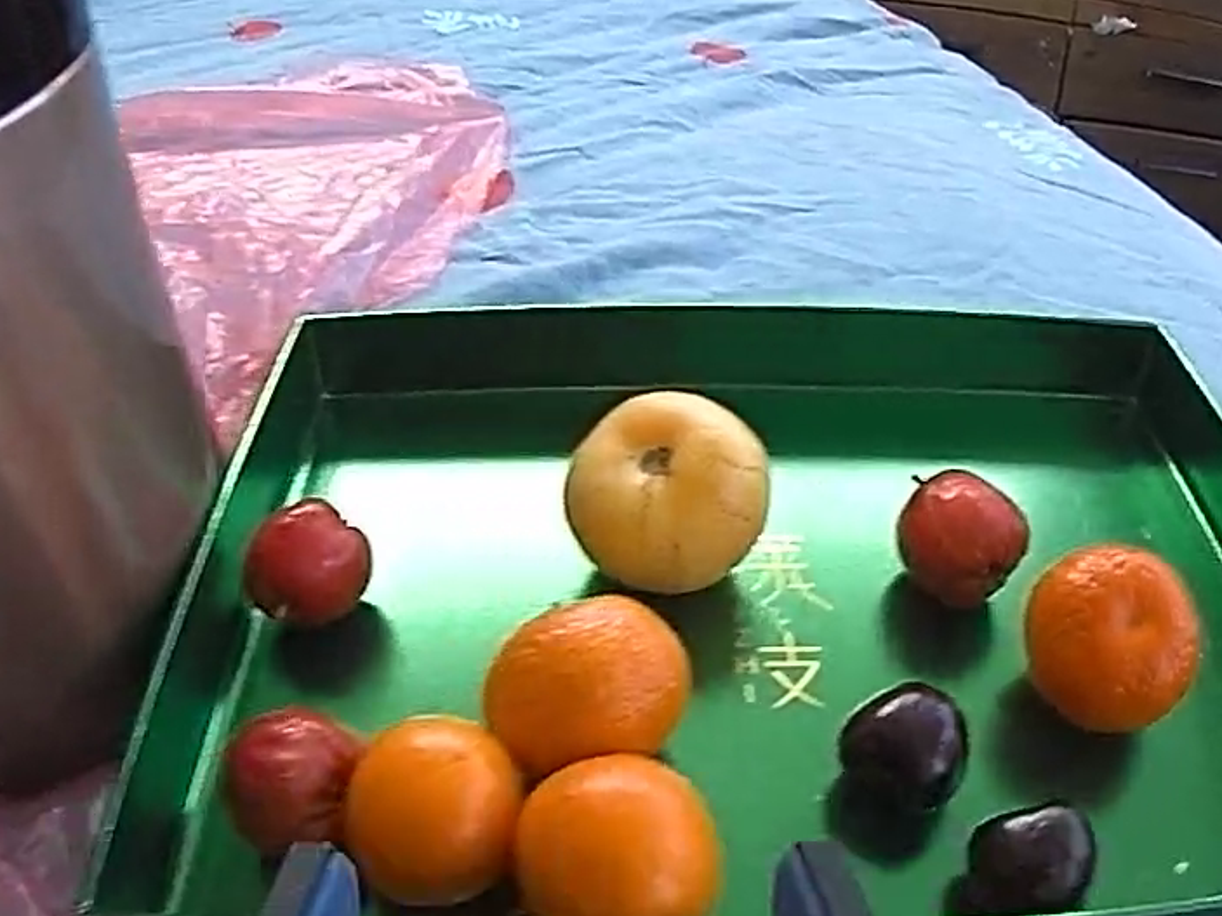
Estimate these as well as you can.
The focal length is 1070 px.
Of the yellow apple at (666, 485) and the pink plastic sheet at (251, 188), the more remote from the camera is the pink plastic sheet.
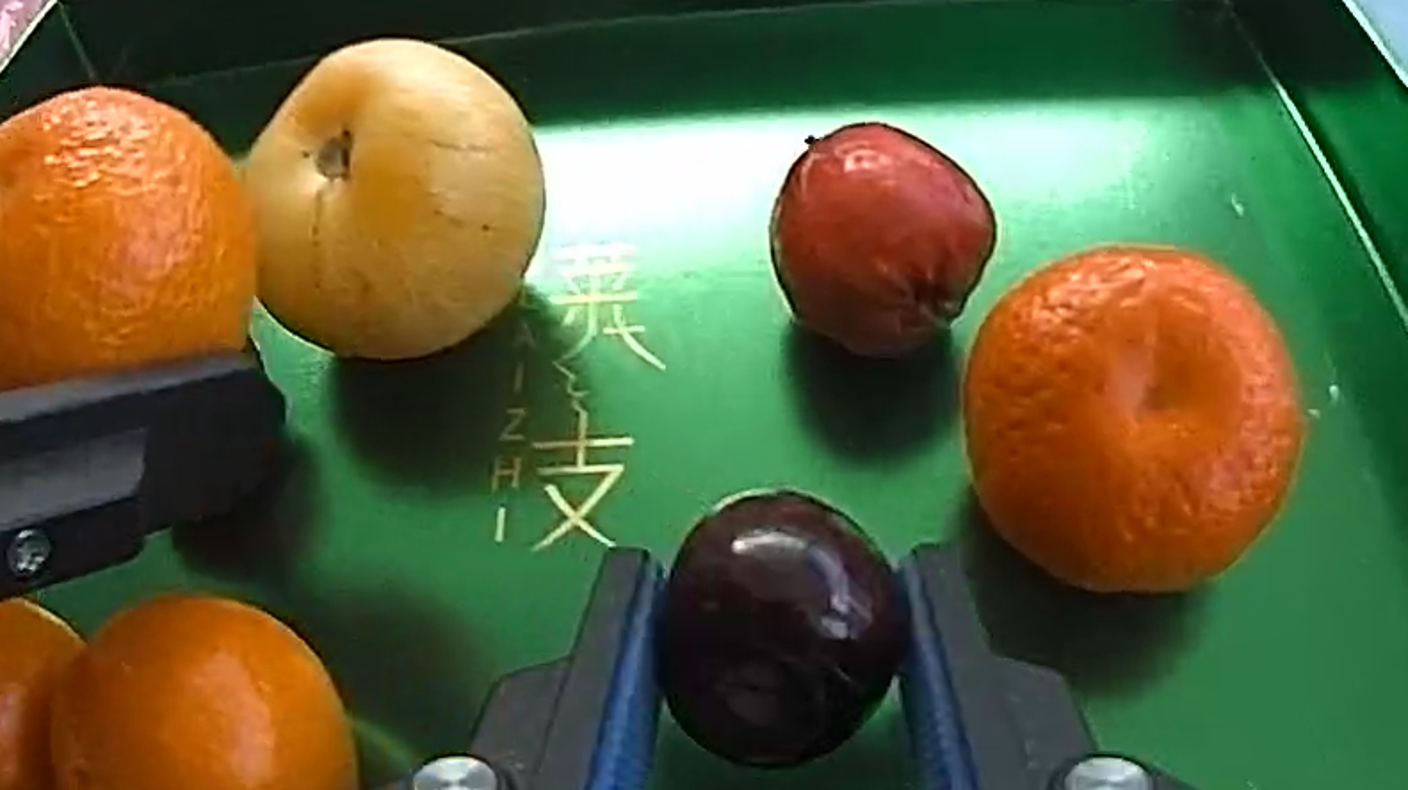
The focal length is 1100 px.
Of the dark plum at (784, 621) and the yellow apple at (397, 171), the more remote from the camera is the yellow apple.
